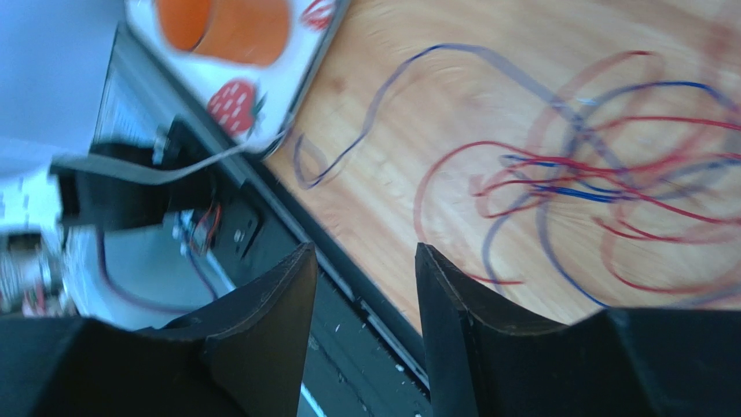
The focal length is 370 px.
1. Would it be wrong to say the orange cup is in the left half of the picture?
no
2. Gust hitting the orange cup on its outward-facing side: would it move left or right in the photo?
right
